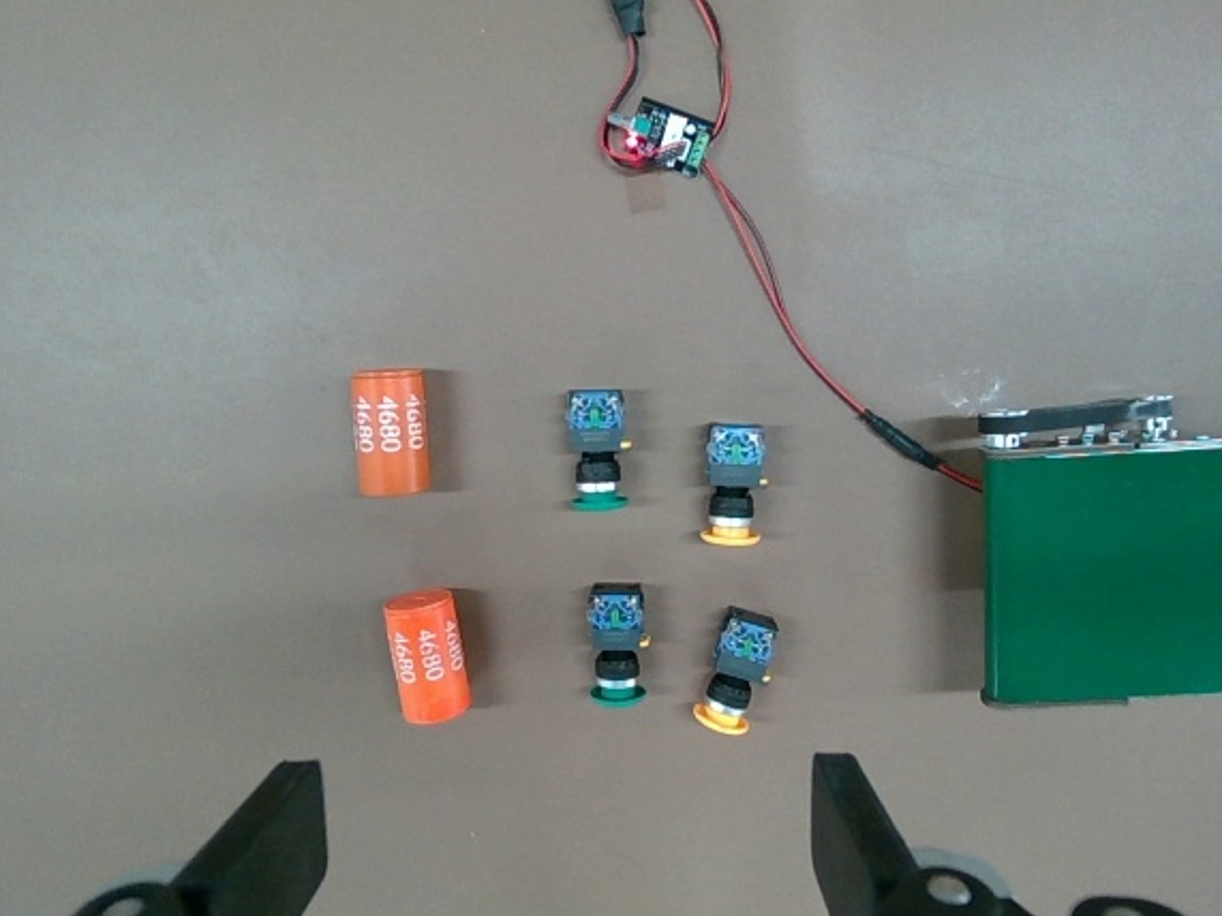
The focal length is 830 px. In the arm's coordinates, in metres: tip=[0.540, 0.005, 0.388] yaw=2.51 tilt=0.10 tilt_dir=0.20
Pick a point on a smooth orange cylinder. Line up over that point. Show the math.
Smooth orange cylinder: at (420, 619)
Where the gripper would land: (651, 458)
Offset right in the image ≈ -0.150 m
Offset up in the image ≈ -0.097 m
Image right, in the arm's axes = (cos(yaw), sin(yaw)) = (cos(2.51), sin(2.51)) = (-0.807, 0.590)
Image up, in the arm's axes = (-sin(yaw), cos(yaw)) = (-0.590, -0.807)
Move = offset right · image right + offset up · image up = -0.150 · (-0.807, 0.590) + (-0.097) · (-0.590, -0.807) = (0.178, -0.010) m
Target = tip + move = (0.540, 0.005) + (0.178, -0.010) = (0.718, -0.005) m
Length of the move = √(0.178² + (-0.010)²) = 0.178 m
Lined up before the move (within 0.02 m)? 0.178 ≥ 0.02, so no
